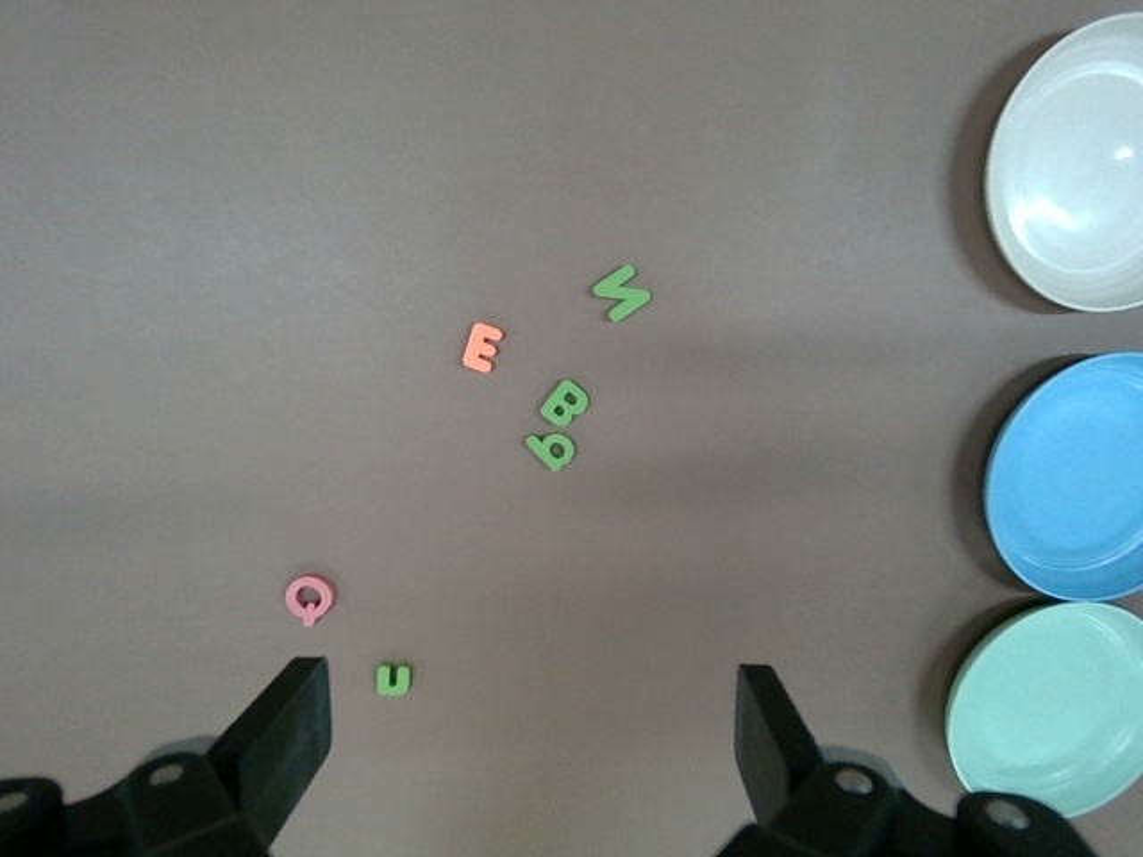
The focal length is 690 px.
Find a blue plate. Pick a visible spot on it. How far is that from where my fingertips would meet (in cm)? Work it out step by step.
Where the fingertips would meet: at (533, 697), depth ~ 16.4 cm
Blue plate: at (1065, 468), depth ~ 54.7 cm
Forward = object depth - fingertip depth = 54.7 - 16.4 = 38.3 cm
Right of the fingertips ~ 39.9 cm
Down from the fingertips ~ -3.6 cm
Straight-line distance = sqrt(forward**2 + right**2 + down**2) = sqrt(38.3**2 + 39.9**2 + (-3.6)**2) = 55.4 cm
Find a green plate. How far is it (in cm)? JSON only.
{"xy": [1045, 700], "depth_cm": 58.5}
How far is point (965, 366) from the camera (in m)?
0.53
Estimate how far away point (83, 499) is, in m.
0.48
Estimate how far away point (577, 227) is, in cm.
48.0
